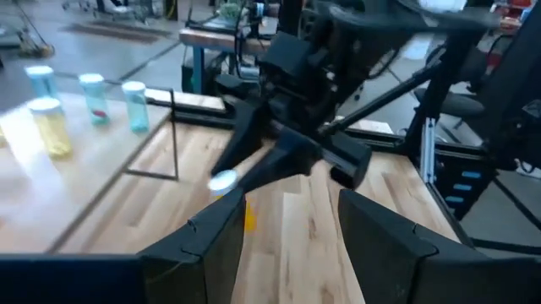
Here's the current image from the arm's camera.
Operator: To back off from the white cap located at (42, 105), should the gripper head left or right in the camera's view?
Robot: right
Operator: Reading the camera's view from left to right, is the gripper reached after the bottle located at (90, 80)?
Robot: yes
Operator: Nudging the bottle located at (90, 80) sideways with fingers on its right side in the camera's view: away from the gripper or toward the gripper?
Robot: away from the gripper
